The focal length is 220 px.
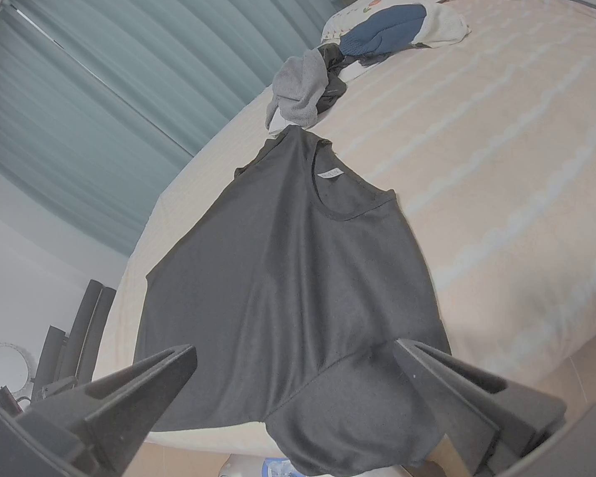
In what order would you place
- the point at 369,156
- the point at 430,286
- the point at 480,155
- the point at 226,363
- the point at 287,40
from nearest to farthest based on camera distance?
the point at 430,286 → the point at 480,155 → the point at 226,363 → the point at 369,156 → the point at 287,40

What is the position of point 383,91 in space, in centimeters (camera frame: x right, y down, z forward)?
(16.0, -27.1, 34.0)

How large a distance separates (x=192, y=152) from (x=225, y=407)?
178.4 centimetres

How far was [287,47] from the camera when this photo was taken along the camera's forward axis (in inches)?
45.95

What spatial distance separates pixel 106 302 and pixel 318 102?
2569 millimetres

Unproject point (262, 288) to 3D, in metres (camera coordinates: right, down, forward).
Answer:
(-0.043, 0.062, 0.263)

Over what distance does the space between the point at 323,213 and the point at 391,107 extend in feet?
0.713

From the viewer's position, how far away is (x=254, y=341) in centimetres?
22.6

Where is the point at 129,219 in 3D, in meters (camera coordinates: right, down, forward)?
(-1.730, -0.194, 1.859)

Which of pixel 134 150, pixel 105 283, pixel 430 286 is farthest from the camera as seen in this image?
pixel 105 283

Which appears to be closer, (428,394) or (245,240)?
(428,394)

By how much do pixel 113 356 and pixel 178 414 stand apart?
519 mm

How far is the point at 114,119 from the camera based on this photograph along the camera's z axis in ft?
3.925

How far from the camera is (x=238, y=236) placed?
1.175 ft

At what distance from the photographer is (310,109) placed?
0.395m

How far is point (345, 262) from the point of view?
0.699 ft

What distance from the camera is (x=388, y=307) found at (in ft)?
0.538

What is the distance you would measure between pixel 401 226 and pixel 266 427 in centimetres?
23.1

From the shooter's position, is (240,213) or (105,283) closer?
(240,213)

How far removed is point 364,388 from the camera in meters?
0.140

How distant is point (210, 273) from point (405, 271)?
30.9 centimetres

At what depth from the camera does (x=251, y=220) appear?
0.359 meters

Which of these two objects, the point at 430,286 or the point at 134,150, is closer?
the point at 430,286
